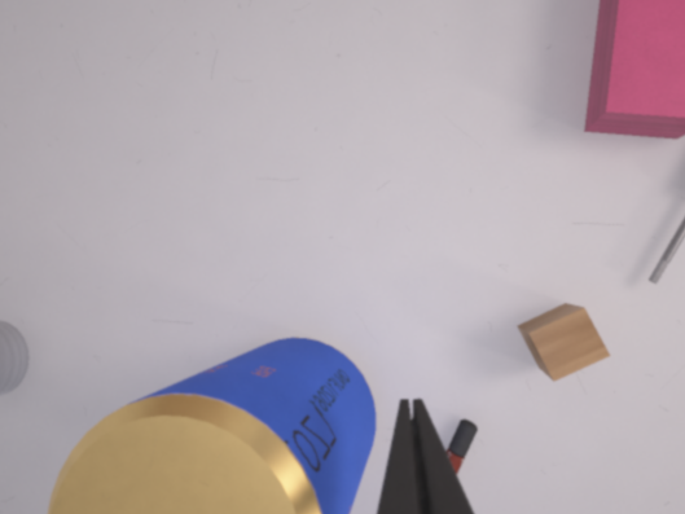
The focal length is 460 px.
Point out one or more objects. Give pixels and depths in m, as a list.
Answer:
- can (216, 486): 0.112 m
- block (563, 341): 0.175 m

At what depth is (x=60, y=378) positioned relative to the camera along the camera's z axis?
24.6 cm

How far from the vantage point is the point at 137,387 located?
0.779 feet

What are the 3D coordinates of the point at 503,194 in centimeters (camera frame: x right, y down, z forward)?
(7.3, -2.8, 20.6)

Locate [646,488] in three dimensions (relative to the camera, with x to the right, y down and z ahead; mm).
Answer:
(131, 99, 191)

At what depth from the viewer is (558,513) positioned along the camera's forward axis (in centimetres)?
19.8

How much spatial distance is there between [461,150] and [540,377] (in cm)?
10.8

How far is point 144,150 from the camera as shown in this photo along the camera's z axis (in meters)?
0.241

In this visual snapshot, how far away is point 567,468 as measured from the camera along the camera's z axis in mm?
198

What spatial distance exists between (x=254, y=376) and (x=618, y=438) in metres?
0.161

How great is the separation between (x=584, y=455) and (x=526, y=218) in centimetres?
10.7

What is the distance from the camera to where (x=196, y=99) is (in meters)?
0.236

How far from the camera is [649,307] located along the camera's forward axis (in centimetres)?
19.3

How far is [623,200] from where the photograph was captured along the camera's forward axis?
7.73 inches

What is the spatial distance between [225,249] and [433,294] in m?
0.103

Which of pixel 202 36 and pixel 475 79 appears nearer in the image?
pixel 475 79
